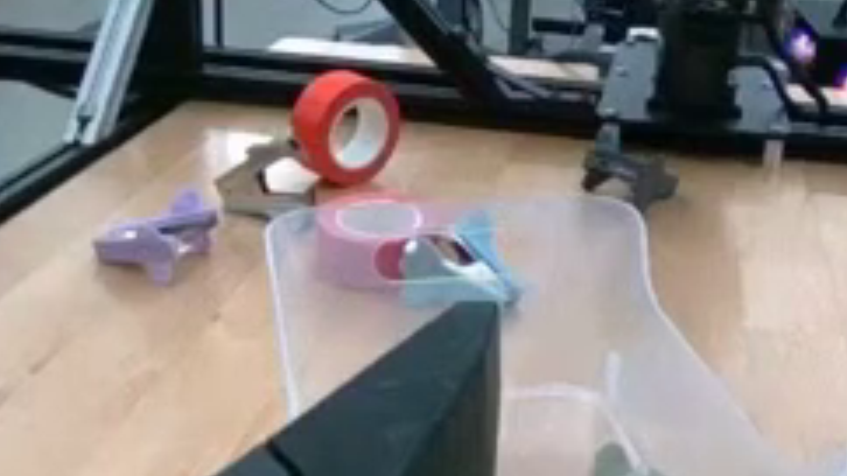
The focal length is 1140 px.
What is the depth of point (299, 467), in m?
0.072
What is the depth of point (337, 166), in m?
0.640
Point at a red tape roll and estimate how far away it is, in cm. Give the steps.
Location: (351, 110)
Edge pixels: (318, 177), (368, 77)
Span in pixels = √((368 − 318)² + (177 − 77)²) = 112 px
Actual span ≈ 6.3 cm
Depth = focal length × actual span ÷ span in pixels = 1140 × 6.3 ÷ 112 = 64.1 cm
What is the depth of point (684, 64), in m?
0.757
